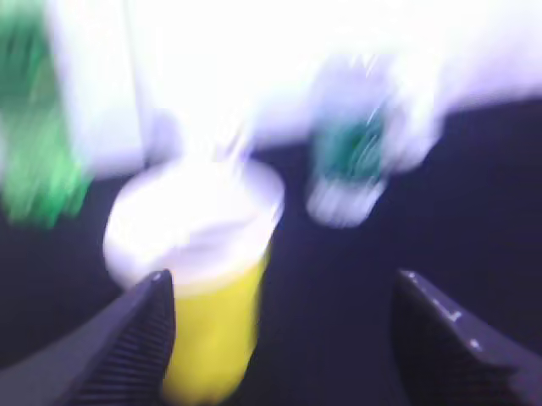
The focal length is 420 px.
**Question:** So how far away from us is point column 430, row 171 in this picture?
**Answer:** Depth: 396 mm.

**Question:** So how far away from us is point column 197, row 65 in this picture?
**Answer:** Depth: 423 mm.

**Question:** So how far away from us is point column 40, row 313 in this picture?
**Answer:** Depth: 247 mm.

